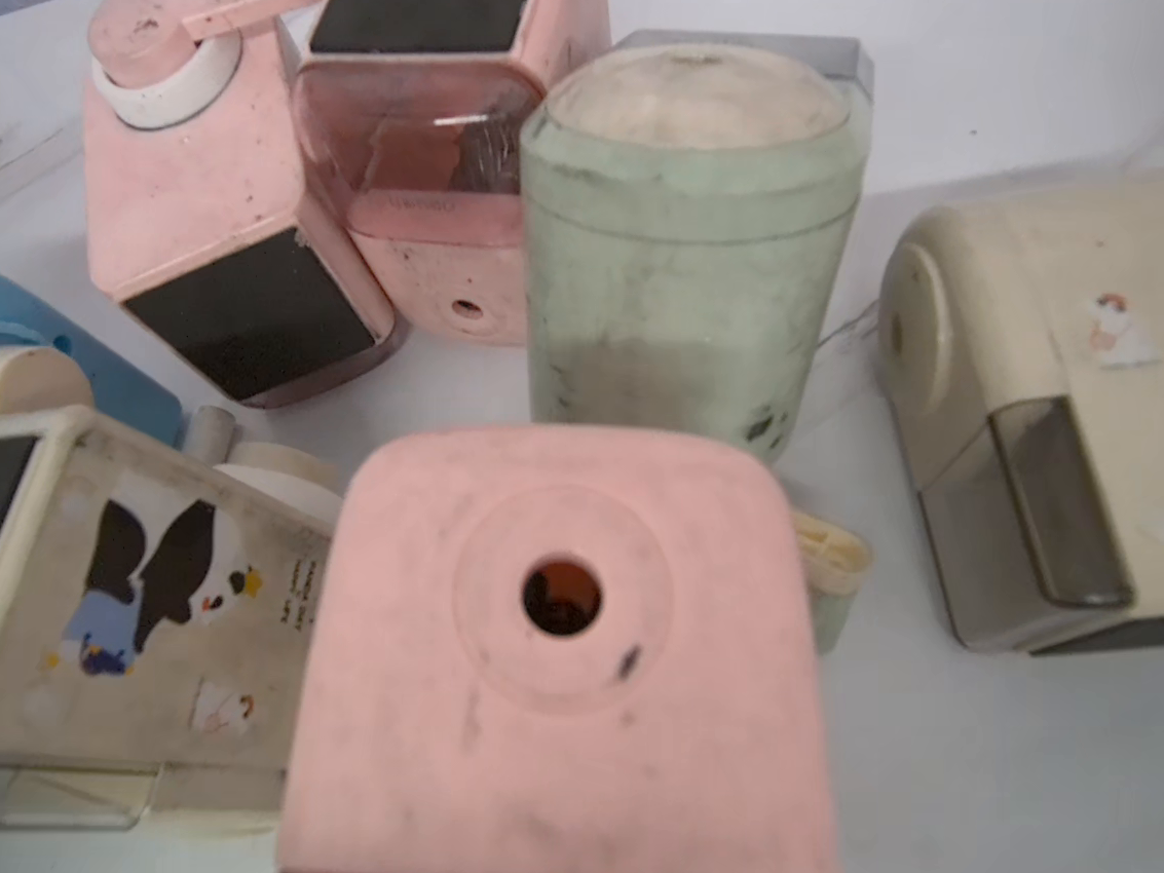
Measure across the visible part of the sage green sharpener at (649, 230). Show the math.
Real size ≈ 5.1 cm
Opposite edges: (524, 206), (840, 267)
Size in the image = √((840 - 524)² + (267 - 206)²) = 322 px
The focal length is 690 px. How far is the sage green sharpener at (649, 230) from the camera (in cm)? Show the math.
Distance from the camera = focal length · real size / size in the image = 690 · 5.1 / 322 = 10.9 cm
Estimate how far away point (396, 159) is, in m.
0.142
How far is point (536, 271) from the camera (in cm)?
12.1
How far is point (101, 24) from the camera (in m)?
0.161
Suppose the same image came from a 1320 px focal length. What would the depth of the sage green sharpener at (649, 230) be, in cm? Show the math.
Distance from the camera = focal length · real size / size in the image = 1320 · 5.1 / 322 = 20.9 cm
